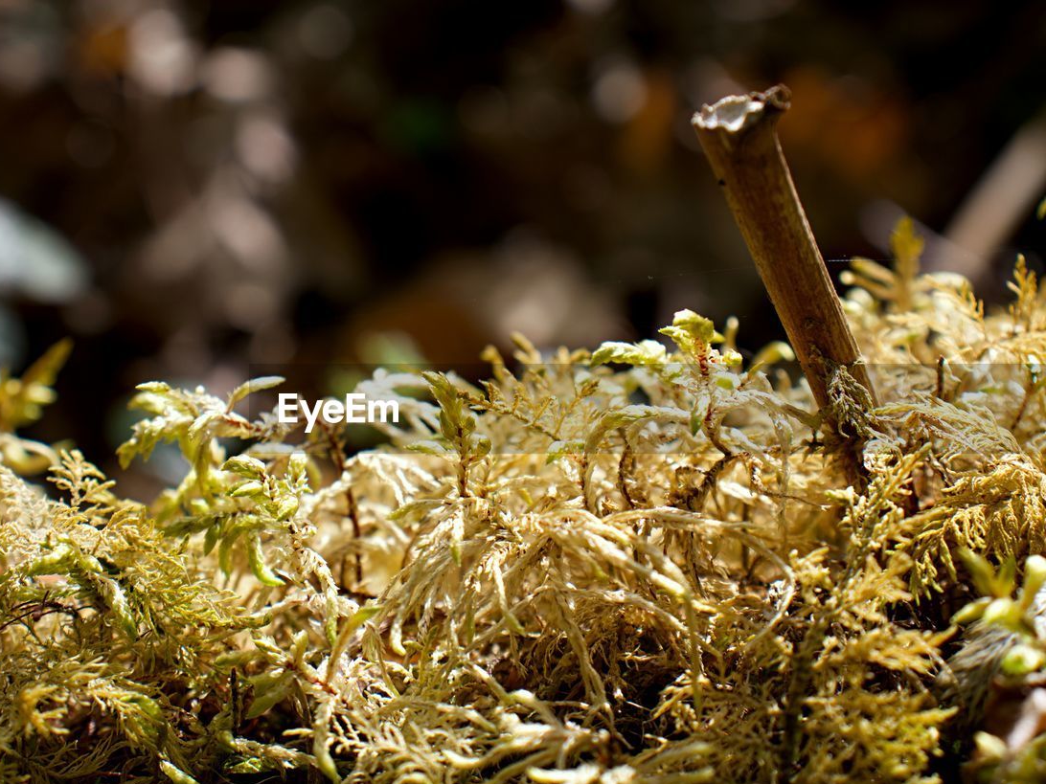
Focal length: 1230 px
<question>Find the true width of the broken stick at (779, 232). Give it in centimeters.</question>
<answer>0.8 centimeters</answer>
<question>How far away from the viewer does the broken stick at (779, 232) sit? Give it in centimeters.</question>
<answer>15.3 centimeters</answer>
